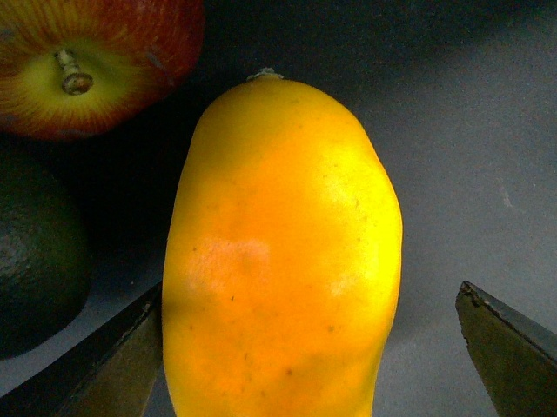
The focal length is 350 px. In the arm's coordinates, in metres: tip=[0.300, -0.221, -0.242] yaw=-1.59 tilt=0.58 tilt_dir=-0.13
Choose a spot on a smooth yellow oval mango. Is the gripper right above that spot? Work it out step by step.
Smooth yellow oval mango: pixel (279, 261)
Spot straight below the gripper: (305, 290)
Offset right in the picture ≈ -0.010 m
Offset up in the picture ≈ 0.011 m
Picture right, in the arm's axes = (cos(yaw), sin(yaw)) = (cos(-1.59), sin(-1.59)) = (-0.019, -1.000)
Picture up, in the arm's axes = (-sin(yaw), cos(yaw)) = (1.000, -0.019)
Move = offset right × picture right + offset up × picture up = -0.010 × (-0.019, -1.000) + 0.011 × (1.000, -0.019) = (0.011, 0.010) m
Target = tip + move = (0.300, -0.221) + (0.011, 0.010) = (0.311, -0.211) m
Length of the move = √(0.011² + 0.010²) = 0.015 m
Lined up (within 0.02 m)? 0.015 < 0.02, so yes
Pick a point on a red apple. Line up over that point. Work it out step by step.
Red apple: pixel (95, 61)
Spot straight below the gripper: (305, 290)
Offset right in the picture ≈ -0.054 m
Offset up in the picture ≈ 0.056 m
Picture right, in the arm's axes = (cos(yaw), sin(yaw)) = (cos(-1.59), sin(-1.59)) = (-0.019, -1.000)
Picture up, in the arm's axes = (-sin(yaw), cos(yaw)) = (1.000, -0.019)
Move = offset right × picture right + offset up × picture up = -0.054 × (-0.019, -1.000) + 0.056 × (1.000, -0.019) = (0.057, 0.053) m
Target = tip + move = (0.300, -0.221) + (0.057, 0.053) = (0.357, -0.168) m
Length of the move = √(0.057² + 0.053²) = 0.078 m
Lined up to begin with (within 0.02 m)? 0.078 ≥ 0.02, so no
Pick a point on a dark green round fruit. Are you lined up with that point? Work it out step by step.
Dark green round fruit: pixel (35, 252)
Spot straight below the gripper: (305, 290)
Offset right in the picture ≈ -0.071 m
Offset up in the picture ≈ 0.011 m
Picture right, in the arm's axes = (cos(yaw), sin(yaw)) = (cos(-1.59), sin(-1.59)) = (-0.019, -1.000)
Picture up, in the arm's axes = (-sin(yaw), cos(yaw)) = (1.000, -0.019)
Move = offset right × picture right + offset up × picture up = -0.071 × (-0.019, -1.000) + 0.011 × (1.000, -0.019) = (0.012, 0.071) m
Target = tip + move = (0.300, -0.221) + (0.012, 0.071) = (0.312, -0.150) m
Length of the move = √(0.012² + 0.071²) = 0.072 m
Lined up (within 0.02 m)? 0.072 ≥ 0.02, so no
